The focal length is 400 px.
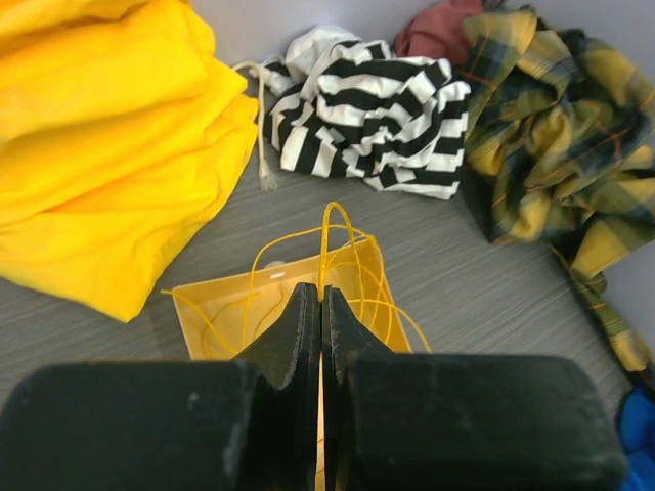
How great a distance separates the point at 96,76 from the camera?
290 millimetres

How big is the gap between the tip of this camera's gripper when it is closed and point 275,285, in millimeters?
256

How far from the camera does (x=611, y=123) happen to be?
1.261ft

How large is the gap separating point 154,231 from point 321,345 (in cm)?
28.4

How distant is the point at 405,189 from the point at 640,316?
352 mm

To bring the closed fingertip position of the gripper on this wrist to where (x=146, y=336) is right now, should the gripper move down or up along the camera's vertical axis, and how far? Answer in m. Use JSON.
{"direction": "down", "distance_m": 0.059}

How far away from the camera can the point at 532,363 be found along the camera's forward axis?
0.034 meters

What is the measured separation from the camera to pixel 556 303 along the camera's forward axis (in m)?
0.503

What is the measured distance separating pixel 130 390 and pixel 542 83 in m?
0.462

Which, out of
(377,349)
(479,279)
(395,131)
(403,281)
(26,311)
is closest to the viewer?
(377,349)

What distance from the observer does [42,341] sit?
0.325m

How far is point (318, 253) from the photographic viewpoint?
0.427 metres

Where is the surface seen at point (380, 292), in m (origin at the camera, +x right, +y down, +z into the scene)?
(0.049, 0.042, 0.382)

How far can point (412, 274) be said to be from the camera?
0.454m

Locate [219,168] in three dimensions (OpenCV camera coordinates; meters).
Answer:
(-0.105, -0.077, 0.388)

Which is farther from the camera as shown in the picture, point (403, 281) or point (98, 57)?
point (403, 281)

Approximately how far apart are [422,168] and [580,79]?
7.28 inches

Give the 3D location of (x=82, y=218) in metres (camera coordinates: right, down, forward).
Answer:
(-0.197, -0.023, 0.319)

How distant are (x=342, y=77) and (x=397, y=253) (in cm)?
19.8

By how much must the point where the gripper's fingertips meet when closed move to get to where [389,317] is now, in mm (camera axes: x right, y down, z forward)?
(60, 47, 223)

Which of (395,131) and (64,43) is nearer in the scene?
(64,43)

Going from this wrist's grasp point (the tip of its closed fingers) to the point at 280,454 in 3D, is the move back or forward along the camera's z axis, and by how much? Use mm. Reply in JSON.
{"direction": "back", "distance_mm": 95}

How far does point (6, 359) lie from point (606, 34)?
671 mm

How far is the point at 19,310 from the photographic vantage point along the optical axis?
32.7cm

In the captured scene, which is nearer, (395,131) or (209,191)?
(209,191)

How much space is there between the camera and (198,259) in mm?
386

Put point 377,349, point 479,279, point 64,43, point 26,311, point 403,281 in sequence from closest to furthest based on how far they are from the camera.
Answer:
point 377,349 → point 64,43 → point 26,311 → point 403,281 → point 479,279
